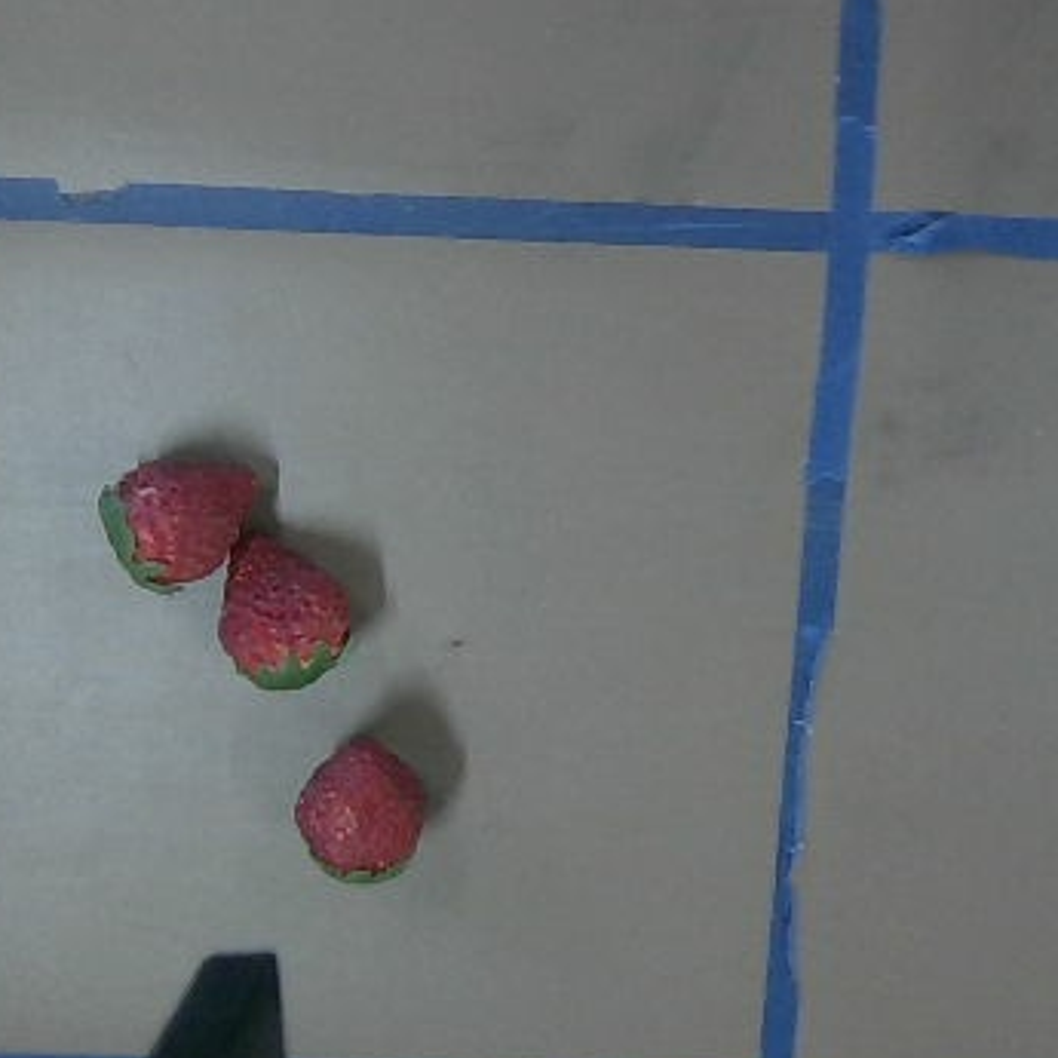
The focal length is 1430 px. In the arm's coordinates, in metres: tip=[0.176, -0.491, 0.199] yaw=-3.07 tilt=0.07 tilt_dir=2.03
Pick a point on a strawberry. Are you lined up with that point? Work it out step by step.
Strawberry: pixel (360, 811)
Spot straight below the gripper: (632, 554)
Offset right in the picture ≈ -0.069 m
Offset up in the picture ≈ -0.056 m
Picture right, in the arm's axes = (cos(yaw), sin(yaw)) = (cos(-3.07), sin(-3.07)) = (-0.997, -0.072)
Picture up, in the arm's axes = (-sin(yaw), cos(yaw)) = (0.072, -0.997)
Move = offset right × picture right + offset up × picture up = -0.069 × (-0.997, -0.072) + (-0.056) × (0.072, -0.997) = (0.065, 0.061) m
New position = tip + move = (0.176, -0.491) + (0.065, 0.061) = (0.241, -0.430) m
Distance to move = √(0.065² + 0.061²) = 0.089 m
Lined up (within 0.02 m)? 0.089 ≥ 0.02, so no
